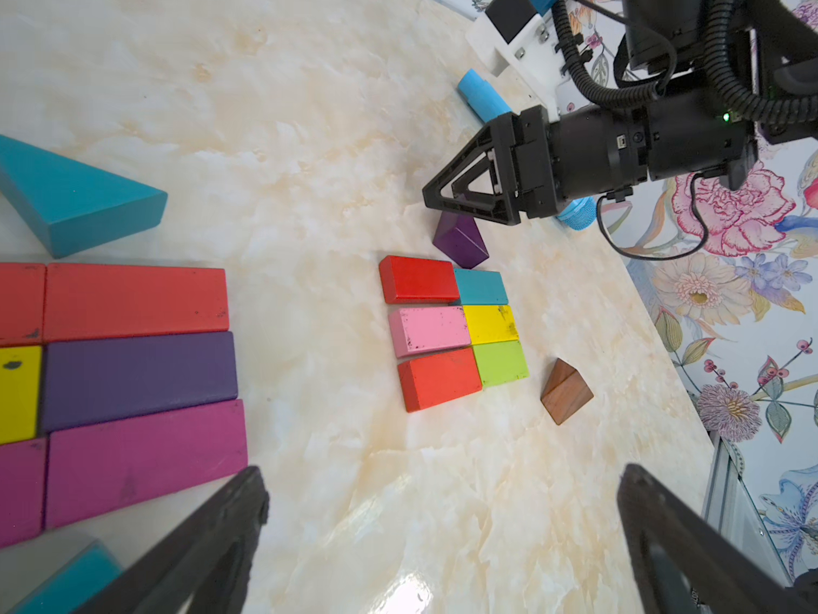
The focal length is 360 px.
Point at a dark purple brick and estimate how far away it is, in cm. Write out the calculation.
Pixel: (137, 377)
Edge pixels: (131, 337), (138, 416)
Span in the image = √((138 - 131)² + (416 - 337)²) = 79 px
Actual span ≈ 2.9 cm
Depth = focal length × actual span / span in the image = 360 × 2.9 / 79 = 13.2 cm
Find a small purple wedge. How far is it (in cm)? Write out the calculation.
Pixel: (459, 239)
Edge pixels: (439, 220), (486, 259)
Span in the image = √((486 - 439)² + (259 - 220)²) = 61 px
Actual span ≈ 5.1 cm
Depth = focal length × actual span / span in the image = 360 × 5.1 / 61 = 30.1 cm
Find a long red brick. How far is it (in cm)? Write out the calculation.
Pixel: (134, 301)
Edge pixels: (131, 266), (136, 336)
Span in the image = √((136 - 131)² + (336 - 266)²) = 70 px
Actual span ≈ 2.8 cm
Depth = focal length × actual span / span in the image = 360 × 2.8 / 70 = 14.4 cm
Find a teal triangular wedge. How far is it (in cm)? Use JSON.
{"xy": [64, 196], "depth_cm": 13.8}
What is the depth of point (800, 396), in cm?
52.6
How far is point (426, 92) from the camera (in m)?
0.391
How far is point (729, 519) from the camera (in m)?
0.502
